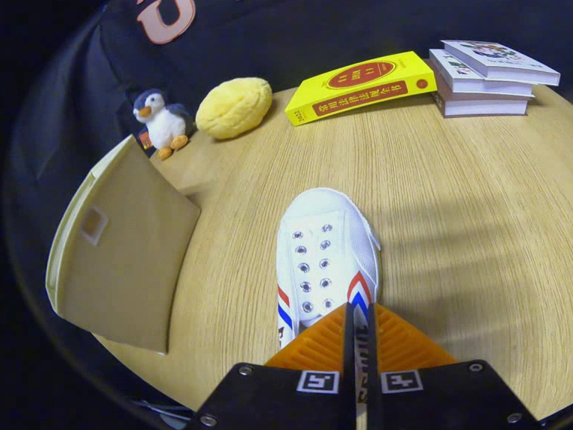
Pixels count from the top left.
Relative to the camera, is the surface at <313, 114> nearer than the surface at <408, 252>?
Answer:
No
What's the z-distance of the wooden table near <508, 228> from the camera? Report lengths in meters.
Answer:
Around 0.156 meters
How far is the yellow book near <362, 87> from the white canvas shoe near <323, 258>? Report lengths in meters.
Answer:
Around 0.319 meters
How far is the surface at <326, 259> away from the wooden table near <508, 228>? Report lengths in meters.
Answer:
Around 0.173 meters
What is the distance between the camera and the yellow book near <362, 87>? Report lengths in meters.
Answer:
Around 0.326 meters
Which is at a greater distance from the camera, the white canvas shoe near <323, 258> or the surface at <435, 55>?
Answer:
The surface at <435, 55>
